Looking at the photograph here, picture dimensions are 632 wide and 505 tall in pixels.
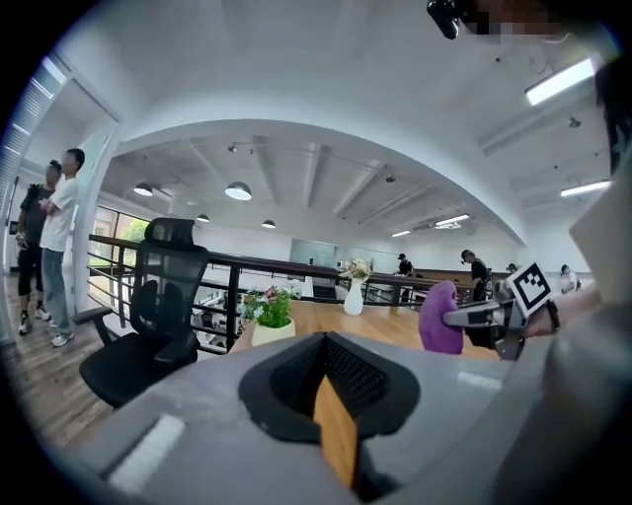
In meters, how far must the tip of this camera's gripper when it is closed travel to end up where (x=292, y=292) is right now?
0.304

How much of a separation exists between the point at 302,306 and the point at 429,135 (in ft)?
7.704

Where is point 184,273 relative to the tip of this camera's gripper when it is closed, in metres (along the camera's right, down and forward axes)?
(-0.733, 0.044, 0.524)

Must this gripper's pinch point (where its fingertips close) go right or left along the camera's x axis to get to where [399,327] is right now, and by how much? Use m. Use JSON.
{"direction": "right", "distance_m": 0.371}

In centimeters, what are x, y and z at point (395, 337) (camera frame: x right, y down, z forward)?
(30.5, 33.1, 51.6)

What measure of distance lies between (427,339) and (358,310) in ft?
1.815

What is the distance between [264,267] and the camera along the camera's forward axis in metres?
0.977

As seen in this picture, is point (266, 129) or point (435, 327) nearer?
point (435, 327)

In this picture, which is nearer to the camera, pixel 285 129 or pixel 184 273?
pixel 184 273

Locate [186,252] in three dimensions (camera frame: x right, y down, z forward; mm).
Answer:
(-735, -15, 660)

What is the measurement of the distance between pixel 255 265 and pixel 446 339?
3.331ft

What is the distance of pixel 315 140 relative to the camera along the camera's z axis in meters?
1.183

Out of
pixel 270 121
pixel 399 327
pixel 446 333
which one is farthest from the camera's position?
pixel 270 121

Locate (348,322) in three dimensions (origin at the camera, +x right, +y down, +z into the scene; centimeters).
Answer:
(13.4, 31.2, 65.6)

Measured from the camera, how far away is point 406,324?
2.221 ft

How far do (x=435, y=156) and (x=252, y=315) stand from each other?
7.162 feet

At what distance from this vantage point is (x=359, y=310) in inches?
30.11

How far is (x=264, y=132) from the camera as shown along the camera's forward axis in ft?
3.613

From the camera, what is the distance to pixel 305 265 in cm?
100.8

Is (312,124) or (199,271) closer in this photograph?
(199,271)

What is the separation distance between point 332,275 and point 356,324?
1.074 feet

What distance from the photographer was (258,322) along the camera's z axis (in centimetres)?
35.3

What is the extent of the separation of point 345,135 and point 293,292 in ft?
4.520

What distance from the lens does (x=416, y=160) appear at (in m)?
1.174

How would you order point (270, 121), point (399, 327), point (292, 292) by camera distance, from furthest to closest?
point (270, 121) > point (399, 327) > point (292, 292)

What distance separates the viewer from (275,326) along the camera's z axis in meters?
0.356

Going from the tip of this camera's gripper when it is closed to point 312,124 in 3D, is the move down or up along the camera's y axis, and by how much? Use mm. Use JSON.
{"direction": "up", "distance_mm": 1165}
